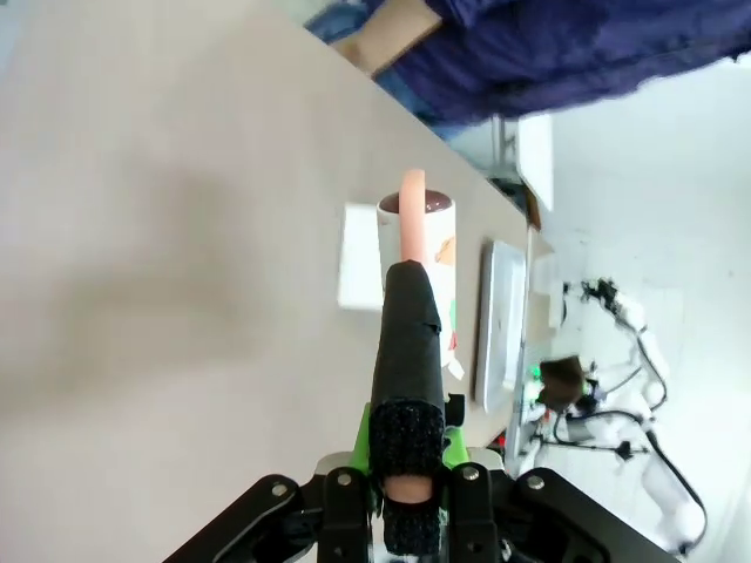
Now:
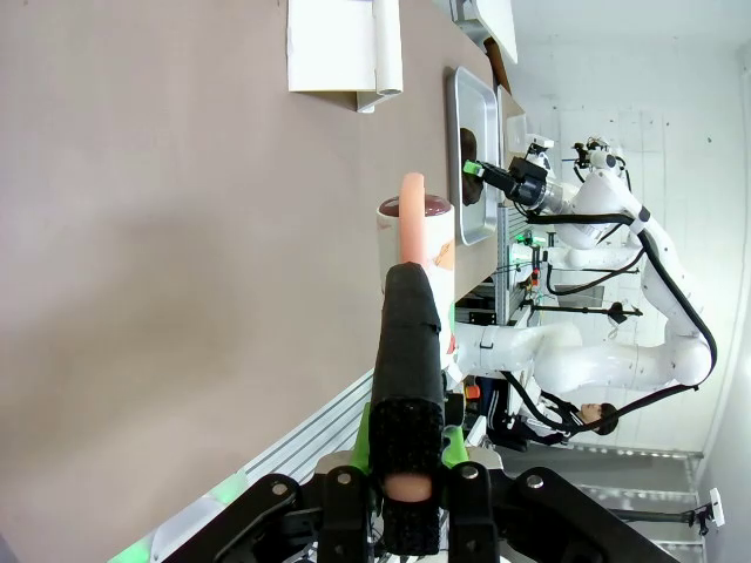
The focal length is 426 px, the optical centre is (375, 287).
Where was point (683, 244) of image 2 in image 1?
[697, 381]
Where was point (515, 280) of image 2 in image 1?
[527, 418]
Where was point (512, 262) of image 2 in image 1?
[526, 400]
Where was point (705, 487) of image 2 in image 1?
out of view
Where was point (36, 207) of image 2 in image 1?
[102, 439]
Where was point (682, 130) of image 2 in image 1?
[705, 267]
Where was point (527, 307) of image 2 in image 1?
[536, 442]
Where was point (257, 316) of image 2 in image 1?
hidden
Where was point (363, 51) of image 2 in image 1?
hidden
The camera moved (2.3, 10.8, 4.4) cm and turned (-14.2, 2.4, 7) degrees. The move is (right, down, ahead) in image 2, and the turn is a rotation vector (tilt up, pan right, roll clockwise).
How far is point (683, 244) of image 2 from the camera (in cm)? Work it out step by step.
In image 1: (697, 381)
Lens distortion: too large to triangulate
Depth ≈ 297.9 cm
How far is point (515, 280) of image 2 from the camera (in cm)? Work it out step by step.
In image 1: (527, 418)
Lens distortion: too large to triangulate
Depth ≈ 222.0 cm
